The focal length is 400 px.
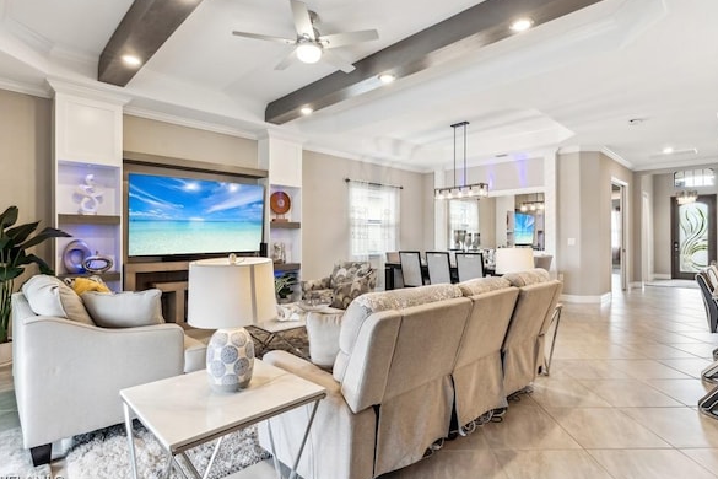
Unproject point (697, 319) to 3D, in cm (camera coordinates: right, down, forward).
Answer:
(494, 117, 562)

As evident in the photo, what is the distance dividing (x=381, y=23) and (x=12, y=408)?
4.04 meters

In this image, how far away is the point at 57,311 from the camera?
2.28 m

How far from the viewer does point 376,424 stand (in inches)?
73.8

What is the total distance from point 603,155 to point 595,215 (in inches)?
45.4

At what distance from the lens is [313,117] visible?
594 centimetres

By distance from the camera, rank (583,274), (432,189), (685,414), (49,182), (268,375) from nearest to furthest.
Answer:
(268,375)
(685,414)
(49,182)
(583,274)
(432,189)

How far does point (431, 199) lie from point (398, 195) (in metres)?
0.99

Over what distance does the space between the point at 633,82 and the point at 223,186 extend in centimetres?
498

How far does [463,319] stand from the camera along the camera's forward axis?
2.14 metres

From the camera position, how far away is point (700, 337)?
4.71 m

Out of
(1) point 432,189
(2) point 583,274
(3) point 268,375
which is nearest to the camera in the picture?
(3) point 268,375

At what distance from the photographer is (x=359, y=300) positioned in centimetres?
183

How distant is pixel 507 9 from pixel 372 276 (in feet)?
11.0

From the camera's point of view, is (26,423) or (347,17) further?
(347,17)

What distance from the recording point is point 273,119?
17.9ft

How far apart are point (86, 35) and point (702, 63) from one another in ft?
18.4

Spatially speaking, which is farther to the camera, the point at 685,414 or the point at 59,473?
the point at 685,414

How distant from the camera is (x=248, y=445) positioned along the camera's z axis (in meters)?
2.38

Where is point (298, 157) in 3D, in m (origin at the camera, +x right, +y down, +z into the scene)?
(-0.93, -1.27, 6.19)

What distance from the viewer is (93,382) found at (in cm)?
231

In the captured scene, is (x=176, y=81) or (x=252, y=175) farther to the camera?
(x=252, y=175)

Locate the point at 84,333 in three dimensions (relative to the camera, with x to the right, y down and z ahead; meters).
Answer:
(-1.54, 0.52, 2.28)
